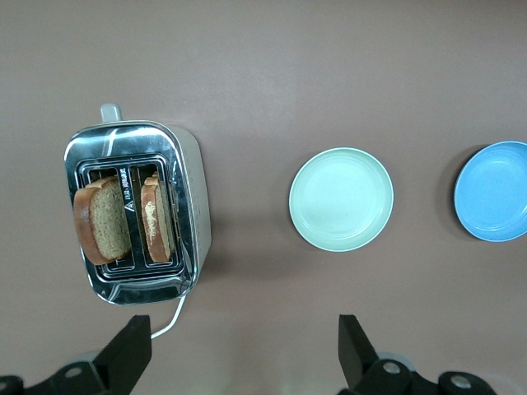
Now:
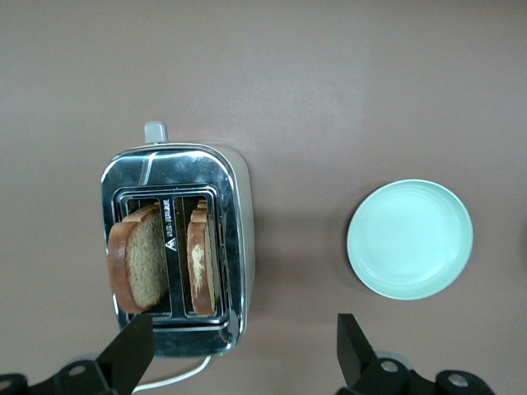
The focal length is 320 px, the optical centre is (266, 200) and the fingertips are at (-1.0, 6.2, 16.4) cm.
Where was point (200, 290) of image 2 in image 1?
[154, 238]
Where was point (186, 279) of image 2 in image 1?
[143, 232]
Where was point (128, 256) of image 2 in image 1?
[91, 214]
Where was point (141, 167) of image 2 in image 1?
[98, 142]
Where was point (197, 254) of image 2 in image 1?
[149, 209]
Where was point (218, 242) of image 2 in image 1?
[170, 203]
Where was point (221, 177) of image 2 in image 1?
[167, 147]
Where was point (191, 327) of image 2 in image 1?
[152, 277]
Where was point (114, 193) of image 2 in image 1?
[76, 165]
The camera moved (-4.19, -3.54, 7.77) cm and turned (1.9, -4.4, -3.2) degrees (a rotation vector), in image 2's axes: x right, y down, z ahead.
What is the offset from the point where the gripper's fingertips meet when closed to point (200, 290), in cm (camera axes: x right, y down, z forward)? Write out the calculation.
In image 1: (154, 238)
Lens distortion: small
Without the rotation = (154, 238) rotated by (-1.9, 4.4, 3.2) degrees = (178, 242)
Disparity in y = 242 - 290 = -48 px
Pixels from centre = 242 - 200 = 42 px
Depth = (focal length * move down - pixels from centre * move ahead) / disparity = (320 * (-3.54) - 42 * 7.77) / (-48) = (-1132.8 - 326.34) / (-48) = -1459.14 / (-48) = 30.4 cm
Right of the camera = (x - centre x) * depth / focal length = (200 - 266) * 30.4 / 320 = -6.3 cm
Down from the camera = (y - centre y) * depth / focal length = (290 - 200) * 30.4 / 320 = 8.6 cm
From the fingertips = (right, down, depth) - fingertips = (-6.3, 8.6, 30.4) - (-1.0, 6.2, 16.4) = (-5.3, 2.4, 14.0) cm
Between the fingers? no
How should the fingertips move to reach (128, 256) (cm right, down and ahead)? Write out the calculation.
In image 1: (91, 214)
Lens distortion: small
Without the rotation = (91, 214) rotated by (-1.9, 4.4, 3.2) degrees = (121, 215)
Disparity in y = 215 - 256 = -41 px
Pixels from centre = 215 - 200 = 15 px
Depth = (focal length * move down - pixels from centre * move ahead) / disparity = (320 * (-3.54) - 15 * 7.77) / (-41) = (-1132.8 - 116.55) / (-41) = -1249.35 / (-41) = 30.5 cm
Right of the camera ~ -13.3 cm
Down from the camera ~ 5.3 cm
From the fingertips = (right, down, depth) - fingertips = (-13.3, 5.3, 30.5) - (-1.0, 6.2, 16.4) = (-12.3, -0.9, 14.1) cm
Between the fingers? no
